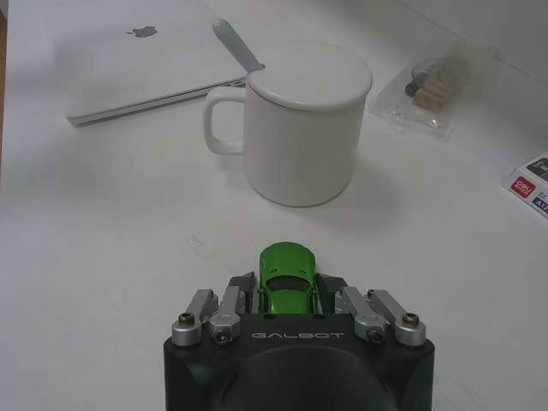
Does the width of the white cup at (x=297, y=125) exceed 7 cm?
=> Yes.
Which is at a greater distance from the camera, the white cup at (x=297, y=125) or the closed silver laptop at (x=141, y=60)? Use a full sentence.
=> Measured from the camera, the farther of the white cup at (x=297, y=125) and the closed silver laptop at (x=141, y=60) is the closed silver laptop.
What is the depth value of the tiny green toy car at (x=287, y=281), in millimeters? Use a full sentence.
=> The distance from the camera to the tiny green toy car at (x=287, y=281) is 203 mm.
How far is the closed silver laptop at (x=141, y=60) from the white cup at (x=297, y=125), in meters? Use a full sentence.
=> The vector from the closed silver laptop at (x=141, y=60) to the white cup at (x=297, y=125) has a length of 0.275 m.
